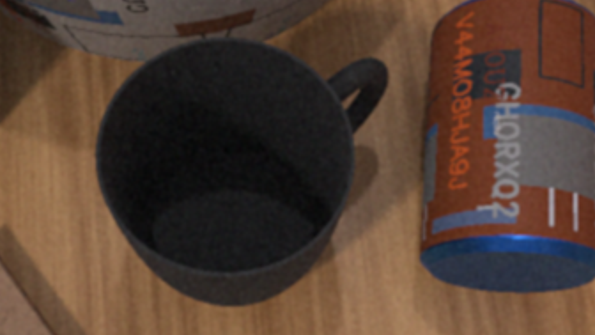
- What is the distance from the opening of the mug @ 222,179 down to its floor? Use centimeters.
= 8.5
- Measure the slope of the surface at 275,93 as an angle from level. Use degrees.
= 88
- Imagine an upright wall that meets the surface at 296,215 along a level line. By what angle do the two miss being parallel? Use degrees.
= 90
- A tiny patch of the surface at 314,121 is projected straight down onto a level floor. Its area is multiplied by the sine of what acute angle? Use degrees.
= 2
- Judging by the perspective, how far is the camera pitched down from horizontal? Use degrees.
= 69
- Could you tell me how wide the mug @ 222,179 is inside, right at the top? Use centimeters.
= 8.3
